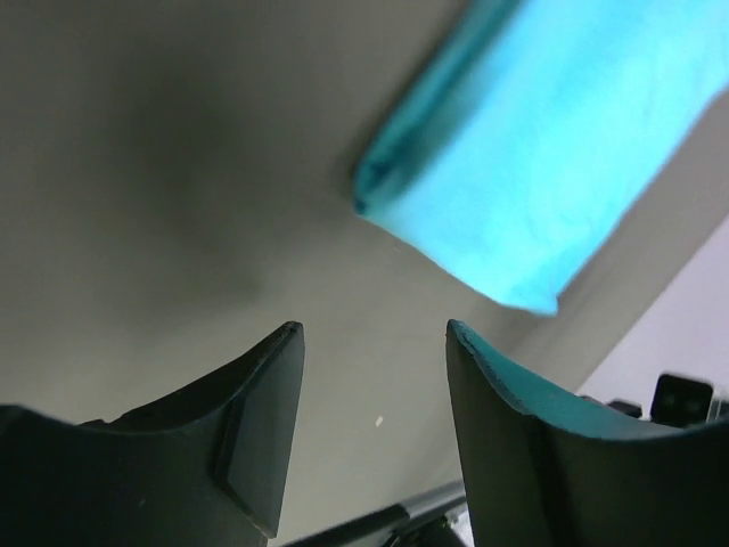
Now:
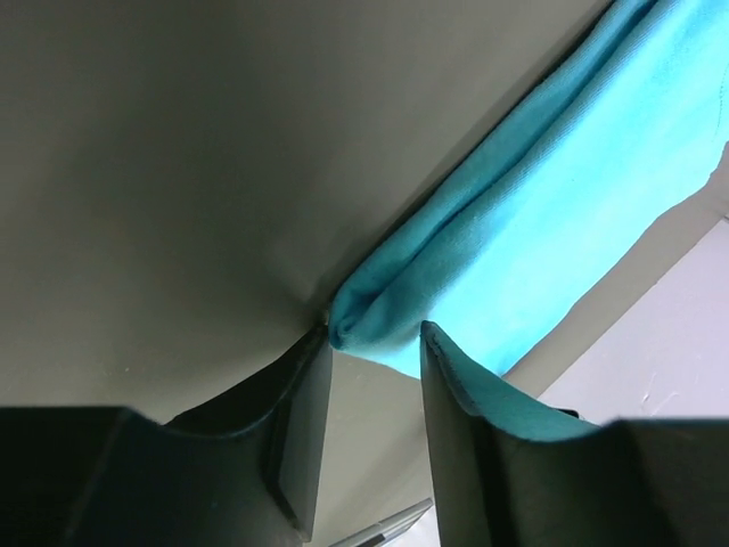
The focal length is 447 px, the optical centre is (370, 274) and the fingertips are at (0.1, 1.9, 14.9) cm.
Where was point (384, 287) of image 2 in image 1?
[398, 155]
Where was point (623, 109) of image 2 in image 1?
out of view
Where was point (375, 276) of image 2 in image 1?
[389, 144]
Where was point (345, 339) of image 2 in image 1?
[368, 202]
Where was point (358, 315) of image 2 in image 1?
[377, 185]
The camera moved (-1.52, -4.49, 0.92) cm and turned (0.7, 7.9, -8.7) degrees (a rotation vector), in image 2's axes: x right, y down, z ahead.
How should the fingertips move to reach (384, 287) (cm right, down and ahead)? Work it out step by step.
In image 1: (398, 155)
Lens distortion: small
Without the rotation = (398, 155) rotated by (-0.7, -7.9, 8.7) degrees = (354, 162)
Shift in y = 162 - 287 = -125 px
Pixels from centre = 162 - 274 = -112 px
Depth = (focal length · move down - pixels from centre · move ahead) / shift = (447 · (-4.49) - (-112) · 0.92) / (-125) = (-2007.03 - (-103.04)) / (-125) = -1903.99 / (-125) = 15.2 cm
Right of the camera = (x - centre x) · depth / focal length = (384 - 370) · 15.2 / 447 = 0.5 cm
Down from the camera = (y - centre y) · depth / focal length = (287 - 274) · 15.2 / 447 = 0.4 cm
Offset = (right, down, depth) - fingertips = (0.5, 0.4, 15.2) - (0.1, 1.9, 14.9) = (0.4, -1.5, 0.3) cm
If I closed now, would that point be between the fingertips? maybe
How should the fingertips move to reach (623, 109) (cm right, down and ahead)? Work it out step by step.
In image 1: out of view, so can't triangulate
Depth by eye ≈ 15.2 cm
Right of the camera = (x - centre x) · depth / focal length = (623 - 370) · 15.2 / 447 = 8.6 cm
Down from the camera = (y - centre y) · depth / focal length = (109 - 274) · 15.2 / 447 = -5.6 cm
Offset = (right, down, depth) - fingertips = (8.6, -5.6, 15.2) - (0.1, 1.9, 14.9) = (8.5, -7.5, 0.3) cm
If I closed now, would that point be between the fingertips? no
